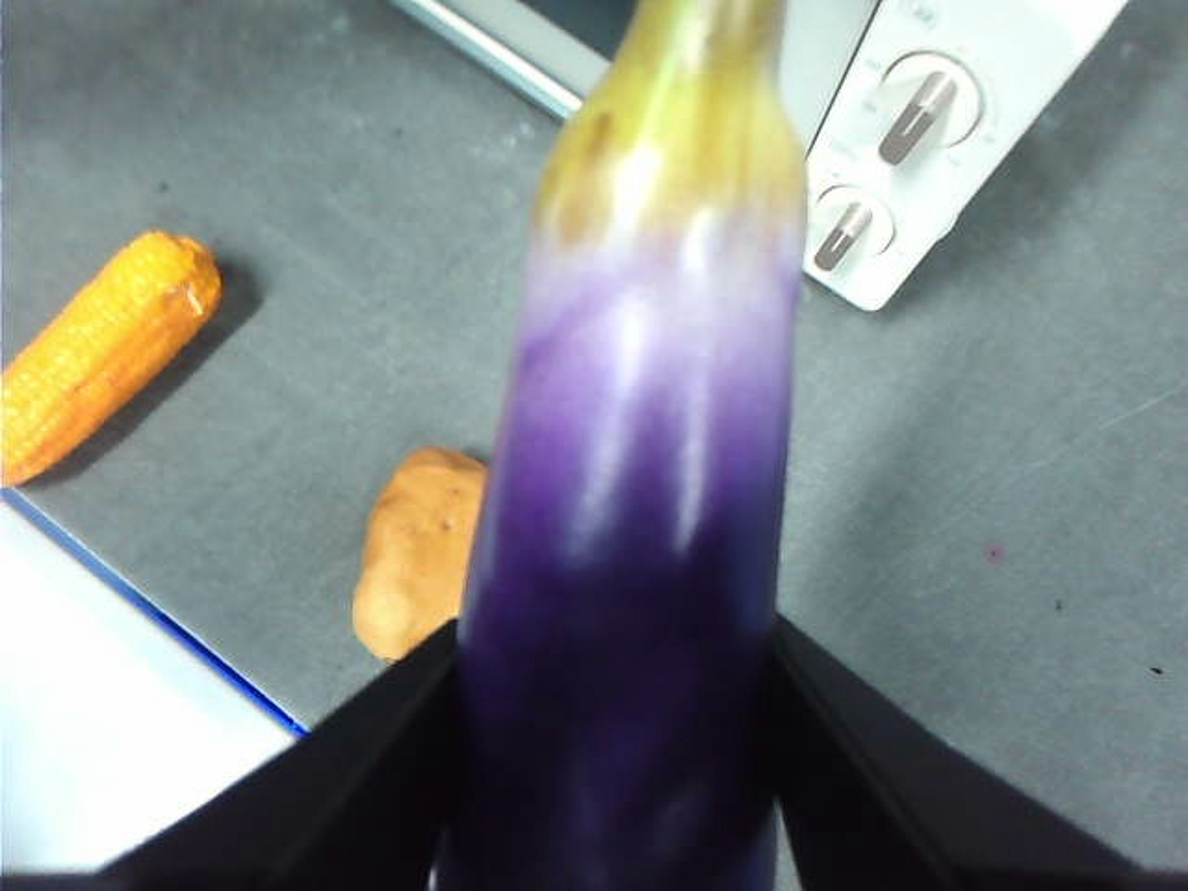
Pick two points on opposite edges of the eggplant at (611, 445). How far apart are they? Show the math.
Physical size ≈ 3.8 cm
Endpoints: (497, 440), (785, 453)
Apparent size = √((785 - 497)² + (453 - 440)²) = 288 px
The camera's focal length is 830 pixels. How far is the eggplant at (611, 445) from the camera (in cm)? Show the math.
Distance from the camera = focal length × physical size / apparent size = 830 × 3.8 / 288 = 11.0 cm
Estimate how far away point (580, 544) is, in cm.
10.1
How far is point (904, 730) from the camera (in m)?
0.087
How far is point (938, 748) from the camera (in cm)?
8.4
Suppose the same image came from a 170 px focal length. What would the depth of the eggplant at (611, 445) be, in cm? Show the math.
Distance from the camera = focal length × physical size / apparent size = 170 × 3.8 / 288 = 2.2 cm
